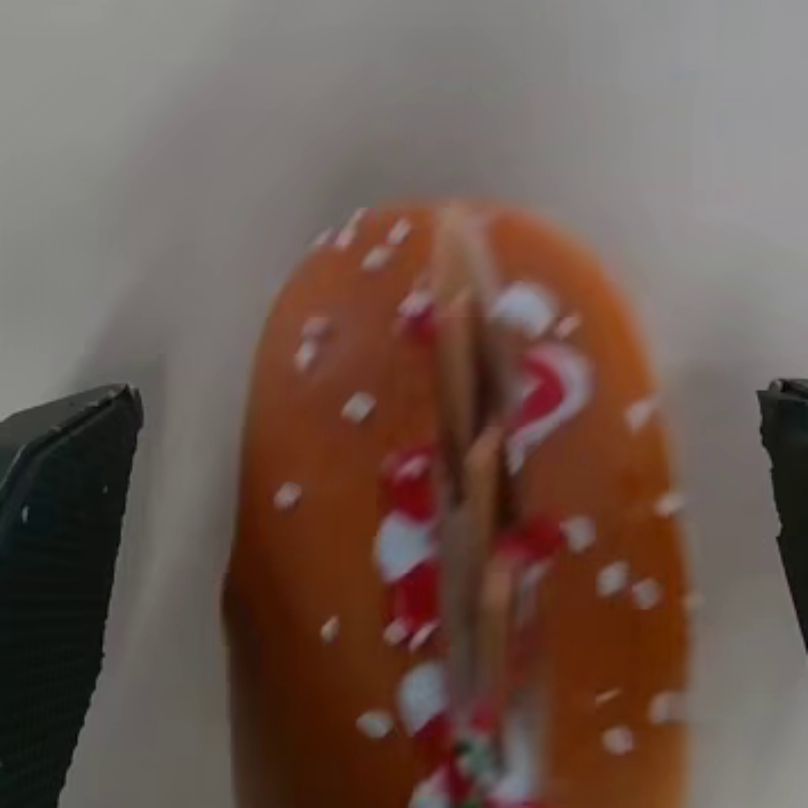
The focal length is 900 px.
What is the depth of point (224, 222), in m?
0.13
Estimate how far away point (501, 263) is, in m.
0.09
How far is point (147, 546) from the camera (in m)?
0.10
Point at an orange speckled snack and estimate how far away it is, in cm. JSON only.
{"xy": [384, 749], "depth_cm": 7.5}
